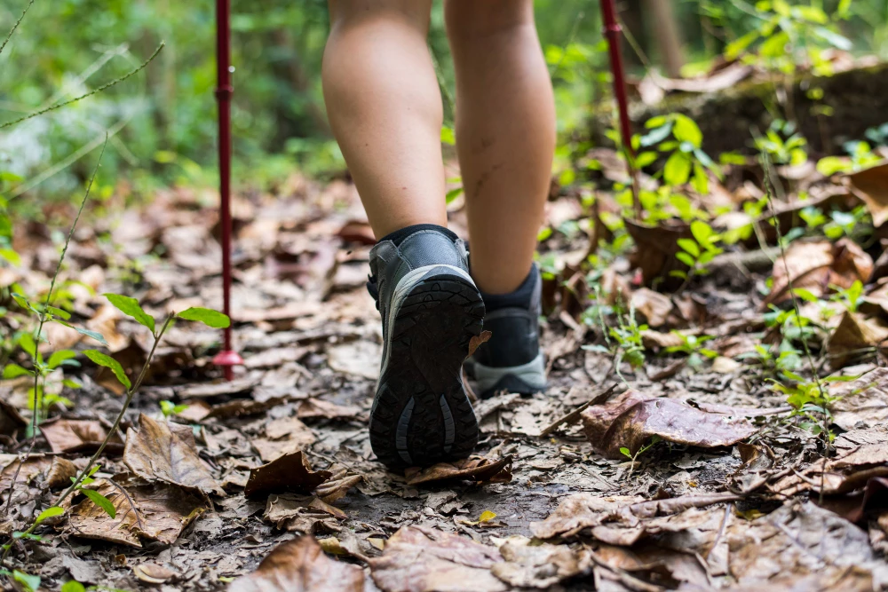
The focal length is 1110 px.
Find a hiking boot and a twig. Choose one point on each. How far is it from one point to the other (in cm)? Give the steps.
Hiking boot: at (423, 349), depth: about 101.2 cm
Twig: at (578, 411), depth: about 114.2 cm
Offset across the image: about 17.3 cm
Depth offset = 114.2 - 101.2 = 13.0 cm
Distance = sqrt(offset across the image^2 + depth offset^2) = sqrt(17.3^2 + 13.0^2) = 21.6 cm
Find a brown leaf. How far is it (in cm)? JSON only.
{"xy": [619, 517], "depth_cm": 92.0}
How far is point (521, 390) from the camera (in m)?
1.274
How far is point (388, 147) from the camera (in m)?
1.033
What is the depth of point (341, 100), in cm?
105.8
